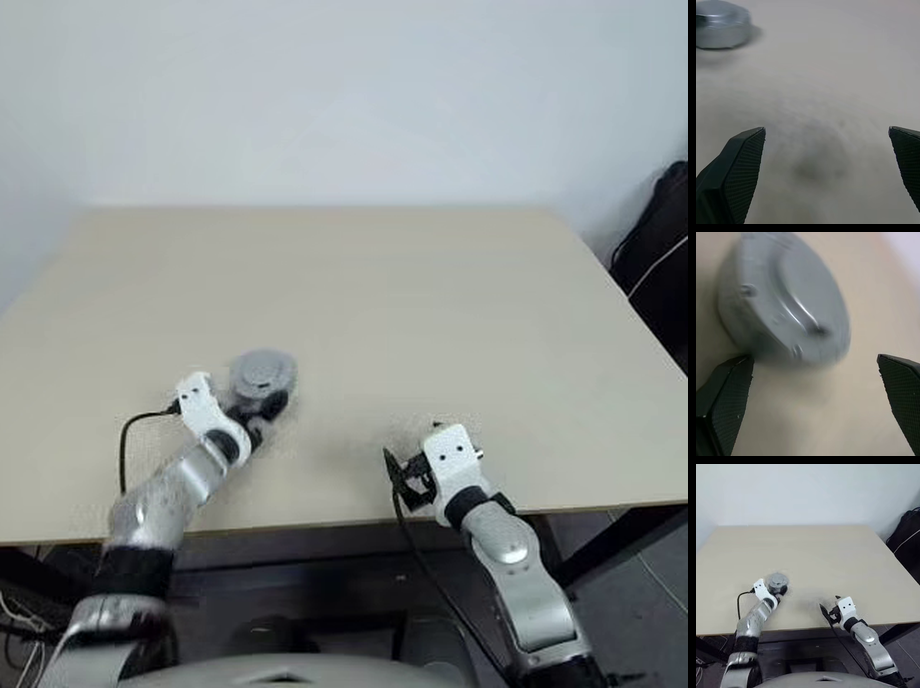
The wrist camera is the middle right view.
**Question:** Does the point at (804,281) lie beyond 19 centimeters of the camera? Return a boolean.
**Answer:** false

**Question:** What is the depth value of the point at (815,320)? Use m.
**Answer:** 0.092 meters

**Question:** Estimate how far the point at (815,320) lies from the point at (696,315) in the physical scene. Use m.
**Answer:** 0.055 meters

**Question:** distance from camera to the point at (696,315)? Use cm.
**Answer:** 8.0 centimeters

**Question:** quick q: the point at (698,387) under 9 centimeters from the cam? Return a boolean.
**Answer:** true

